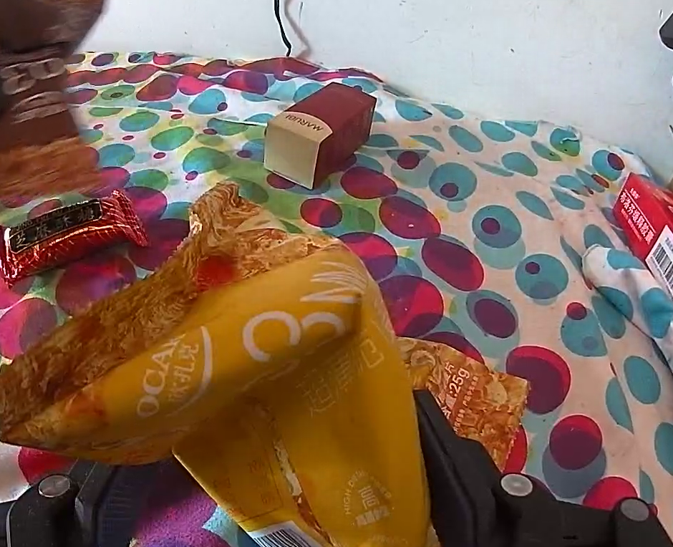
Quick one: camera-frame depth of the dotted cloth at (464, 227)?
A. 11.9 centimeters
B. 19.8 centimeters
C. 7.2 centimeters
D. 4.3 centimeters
B.
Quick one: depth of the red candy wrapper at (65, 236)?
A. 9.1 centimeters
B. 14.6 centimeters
B.
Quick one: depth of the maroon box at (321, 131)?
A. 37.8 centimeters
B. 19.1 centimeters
B.
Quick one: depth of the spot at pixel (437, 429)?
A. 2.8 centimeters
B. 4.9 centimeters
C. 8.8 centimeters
C.
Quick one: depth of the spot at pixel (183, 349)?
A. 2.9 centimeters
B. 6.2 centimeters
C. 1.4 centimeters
B.
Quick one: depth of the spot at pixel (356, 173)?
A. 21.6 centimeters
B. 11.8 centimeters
A.
